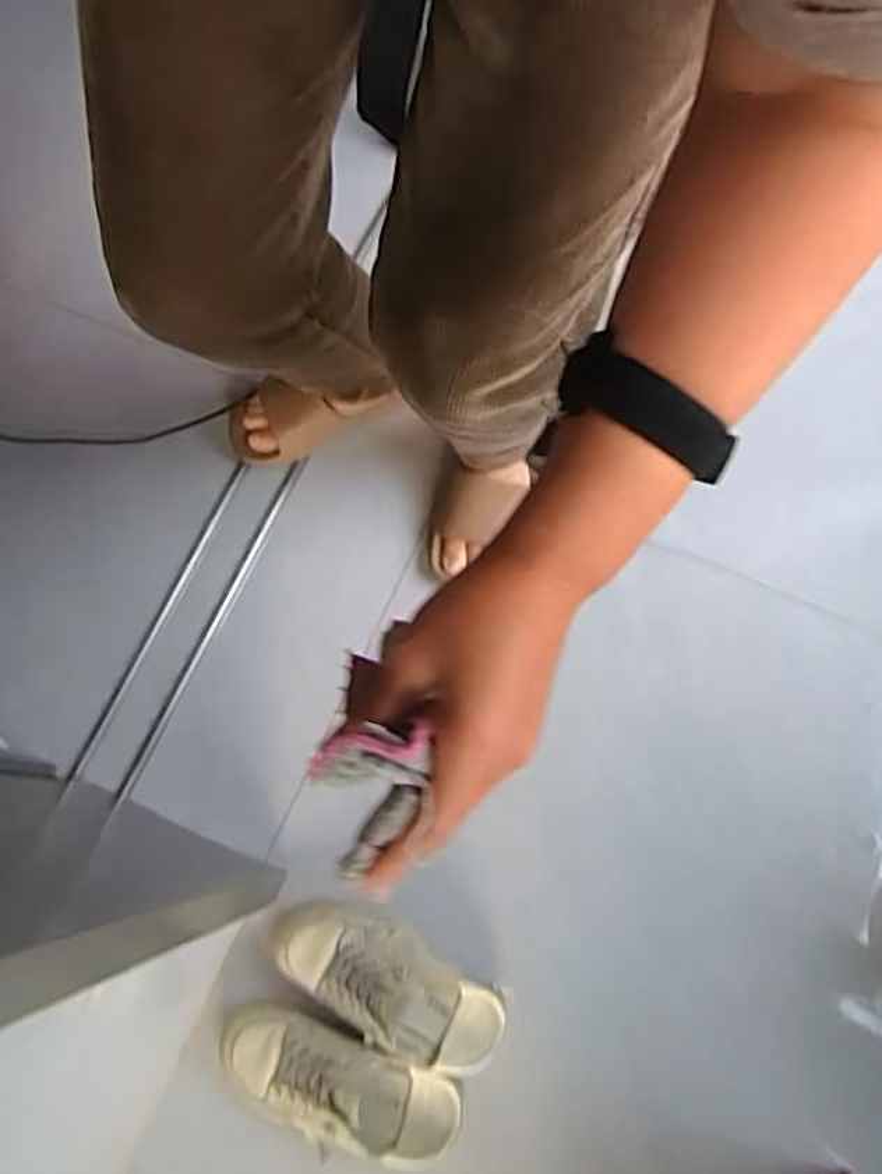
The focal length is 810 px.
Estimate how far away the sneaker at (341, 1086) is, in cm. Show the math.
Edges: (222, 1039), (453, 1140)
True size across the view ≈ 23.4 cm
Size in the image = sqrt((453 - 222)^2 + (1140 - 1039)^2) = 252 px
Distance = focal length * true size / size in the image = 810 * 23.4 / 252 = 75.2 cm
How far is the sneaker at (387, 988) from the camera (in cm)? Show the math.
Edges: (283, 913), (490, 1059)
True size across the view ≈ 24.3 cm
Size in the image = sqrt((490 - 283)^2 + (1059 - 913)^2) = 253 px
Distance = focal length * true size / size in the image = 810 * 24.3 / 253 = 77.8 cm
